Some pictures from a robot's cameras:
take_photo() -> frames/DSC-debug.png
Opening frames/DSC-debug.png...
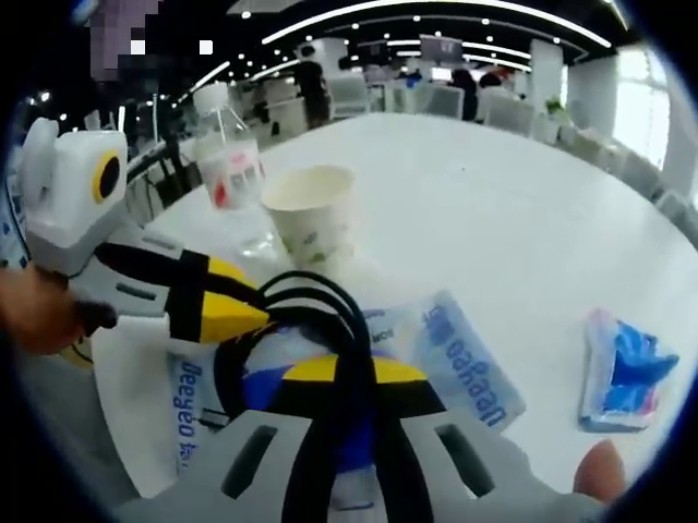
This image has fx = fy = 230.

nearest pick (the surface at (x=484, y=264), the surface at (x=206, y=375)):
The surface at (x=206, y=375).
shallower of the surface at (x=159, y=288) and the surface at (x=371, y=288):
The surface at (x=159, y=288).
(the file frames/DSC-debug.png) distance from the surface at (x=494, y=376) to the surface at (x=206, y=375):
182 millimetres.
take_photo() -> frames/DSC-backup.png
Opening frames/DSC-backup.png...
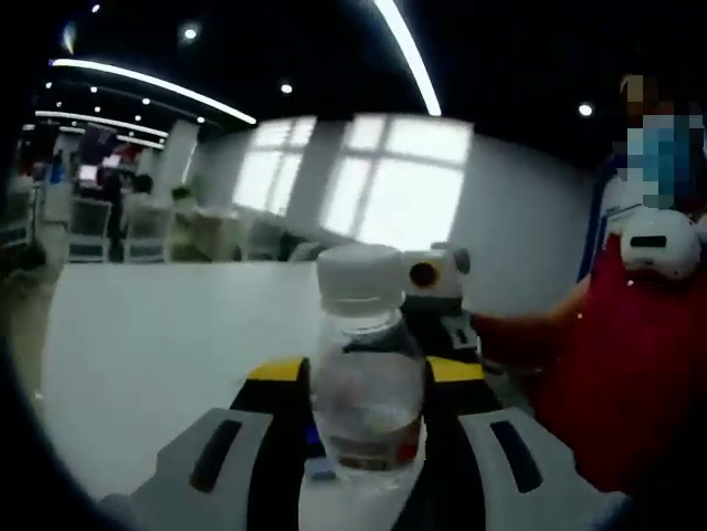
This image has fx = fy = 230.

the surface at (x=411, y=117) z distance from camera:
2612 millimetres.
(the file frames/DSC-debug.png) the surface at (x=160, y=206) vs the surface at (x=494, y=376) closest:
The surface at (x=494, y=376).
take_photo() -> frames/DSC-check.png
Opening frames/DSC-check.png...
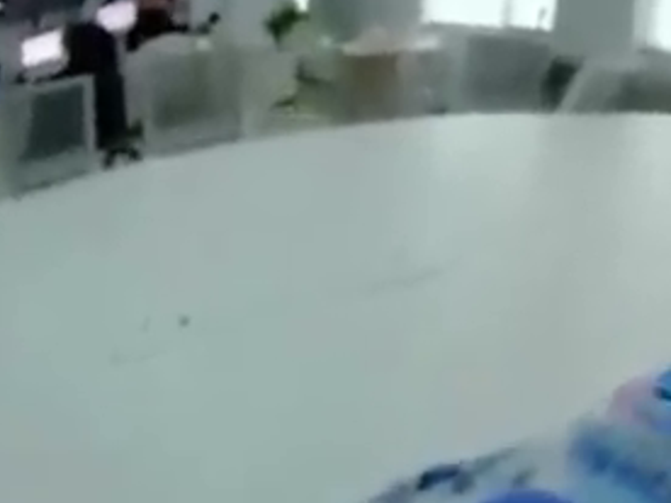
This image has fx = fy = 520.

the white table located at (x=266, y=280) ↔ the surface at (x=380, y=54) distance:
2870 millimetres.
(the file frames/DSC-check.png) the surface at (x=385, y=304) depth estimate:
397 millimetres.
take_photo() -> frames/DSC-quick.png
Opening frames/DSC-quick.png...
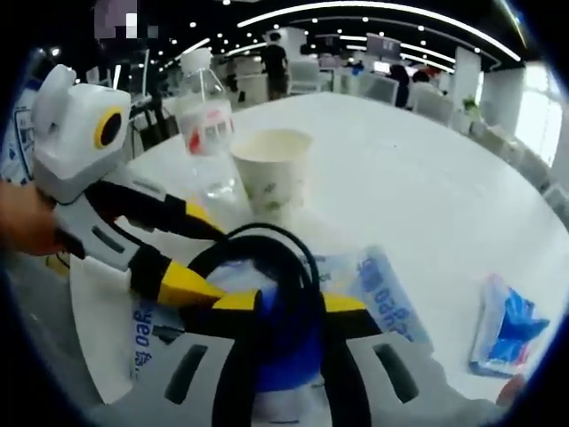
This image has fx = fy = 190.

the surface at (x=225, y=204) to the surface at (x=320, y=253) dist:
125 millimetres.
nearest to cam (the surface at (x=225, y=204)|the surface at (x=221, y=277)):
The surface at (x=221, y=277).
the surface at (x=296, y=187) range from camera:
155 millimetres.
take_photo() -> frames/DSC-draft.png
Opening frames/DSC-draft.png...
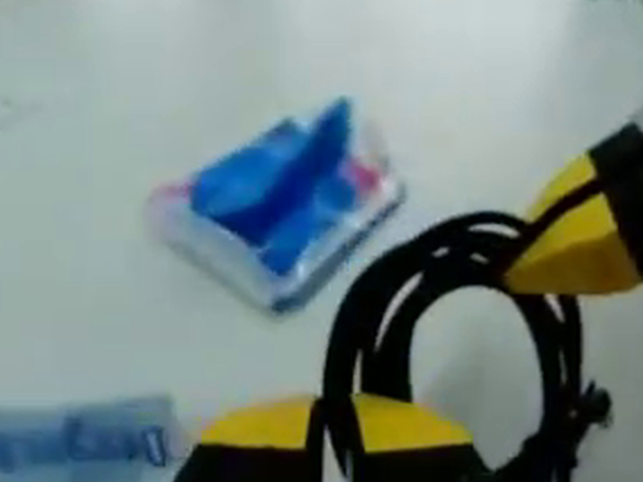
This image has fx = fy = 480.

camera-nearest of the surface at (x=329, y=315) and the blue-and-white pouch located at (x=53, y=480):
The blue-and-white pouch located at (x=53, y=480).
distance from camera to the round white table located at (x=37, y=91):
388 millimetres.
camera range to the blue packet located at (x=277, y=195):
260 millimetres.
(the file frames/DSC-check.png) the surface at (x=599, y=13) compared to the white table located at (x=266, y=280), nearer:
The white table located at (x=266, y=280).
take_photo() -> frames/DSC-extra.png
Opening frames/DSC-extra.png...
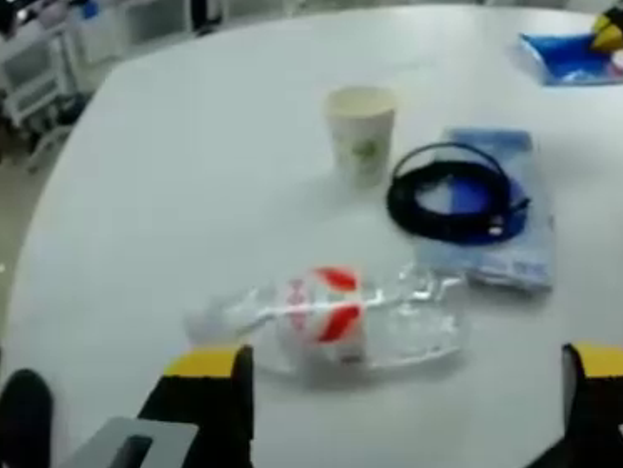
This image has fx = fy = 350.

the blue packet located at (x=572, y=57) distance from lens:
265 millimetres.
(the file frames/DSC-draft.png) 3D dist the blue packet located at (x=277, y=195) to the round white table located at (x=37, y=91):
303 millimetres.
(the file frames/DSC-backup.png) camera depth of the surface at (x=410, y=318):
230 millimetres.
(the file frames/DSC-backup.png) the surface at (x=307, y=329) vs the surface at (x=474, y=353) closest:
The surface at (x=474, y=353).
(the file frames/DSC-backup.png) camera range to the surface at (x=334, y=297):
85 millimetres.
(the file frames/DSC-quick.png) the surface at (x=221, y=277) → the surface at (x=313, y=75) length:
2730 millimetres.
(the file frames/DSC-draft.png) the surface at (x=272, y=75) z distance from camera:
428 millimetres.
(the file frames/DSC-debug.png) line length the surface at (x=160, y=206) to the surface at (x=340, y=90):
2122 millimetres.
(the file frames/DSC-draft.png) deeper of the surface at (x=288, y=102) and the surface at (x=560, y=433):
The surface at (x=288, y=102).
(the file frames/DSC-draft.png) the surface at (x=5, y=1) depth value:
685 millimetres.
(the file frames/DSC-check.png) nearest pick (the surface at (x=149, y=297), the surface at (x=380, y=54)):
The surface at (x=149, y=297).
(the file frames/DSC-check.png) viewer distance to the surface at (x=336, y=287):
429 millimetres.
